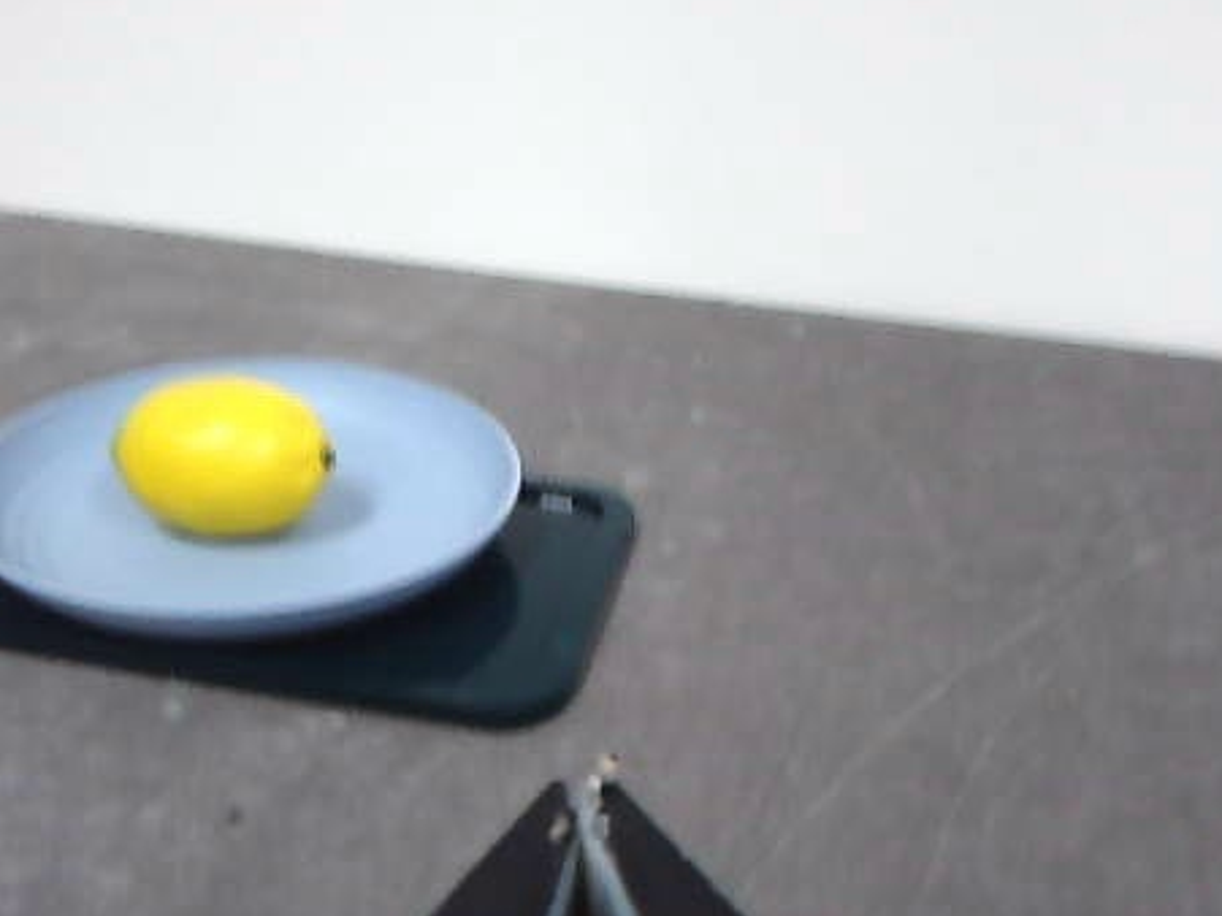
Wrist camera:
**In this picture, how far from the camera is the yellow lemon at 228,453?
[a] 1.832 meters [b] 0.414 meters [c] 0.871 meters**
b

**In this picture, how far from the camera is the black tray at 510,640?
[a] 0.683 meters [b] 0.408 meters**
b

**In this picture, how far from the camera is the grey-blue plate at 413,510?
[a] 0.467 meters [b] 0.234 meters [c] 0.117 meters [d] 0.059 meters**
a

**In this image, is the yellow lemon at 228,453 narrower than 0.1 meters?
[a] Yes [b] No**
a

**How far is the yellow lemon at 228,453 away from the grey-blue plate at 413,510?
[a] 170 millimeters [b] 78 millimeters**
b

